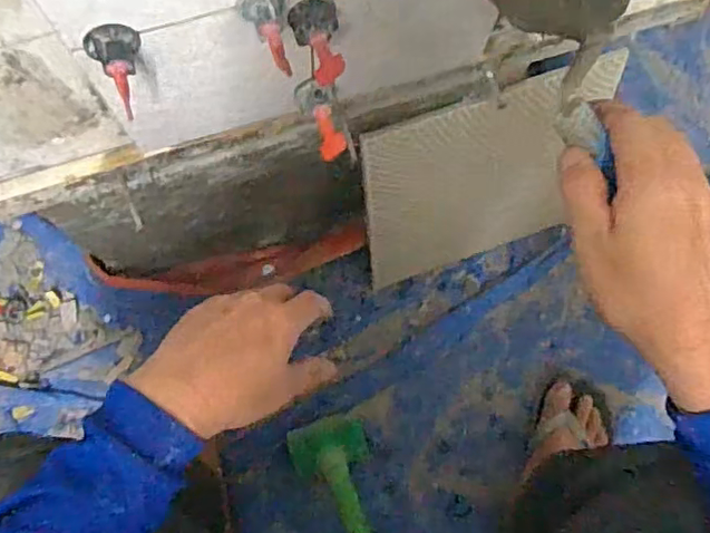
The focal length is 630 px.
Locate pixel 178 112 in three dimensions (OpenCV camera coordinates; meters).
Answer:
(-0.131, -0.114, 0.469)

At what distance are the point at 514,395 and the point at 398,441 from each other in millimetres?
169

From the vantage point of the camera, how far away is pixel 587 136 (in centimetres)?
36.6

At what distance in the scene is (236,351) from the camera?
38.0 cm

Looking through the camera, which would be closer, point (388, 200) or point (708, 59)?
point (388, 200)

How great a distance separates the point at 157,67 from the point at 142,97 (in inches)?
1.34

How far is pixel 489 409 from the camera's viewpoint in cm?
86.1

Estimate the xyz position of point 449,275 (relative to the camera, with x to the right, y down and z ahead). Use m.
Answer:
(0.133, 0.014, 0.905)

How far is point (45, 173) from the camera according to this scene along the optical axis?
517mm

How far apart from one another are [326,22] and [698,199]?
0.24 meters

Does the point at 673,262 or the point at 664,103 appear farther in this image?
the point at 664,103

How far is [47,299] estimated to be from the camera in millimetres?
855

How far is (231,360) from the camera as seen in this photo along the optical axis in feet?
1.23

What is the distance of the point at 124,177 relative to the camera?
532 mm

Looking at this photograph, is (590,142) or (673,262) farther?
(590,142)

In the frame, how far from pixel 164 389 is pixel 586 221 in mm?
247

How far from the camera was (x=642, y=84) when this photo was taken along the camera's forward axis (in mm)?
966

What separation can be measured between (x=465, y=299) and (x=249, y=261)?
308mm

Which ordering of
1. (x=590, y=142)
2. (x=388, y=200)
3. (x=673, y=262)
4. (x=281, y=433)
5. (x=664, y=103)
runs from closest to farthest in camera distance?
(x=673, y=262)
(x=590, y=142)
(x=388, y=200)
(x=281, y=433)
(x=664, y=103)

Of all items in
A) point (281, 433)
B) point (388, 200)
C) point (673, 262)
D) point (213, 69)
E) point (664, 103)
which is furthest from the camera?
point (664, 103)

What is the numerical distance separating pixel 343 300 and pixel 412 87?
0.38m

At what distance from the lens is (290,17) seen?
40.7 centimetres

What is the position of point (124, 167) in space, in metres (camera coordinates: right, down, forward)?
(-0.193, -0.082, 0.524)
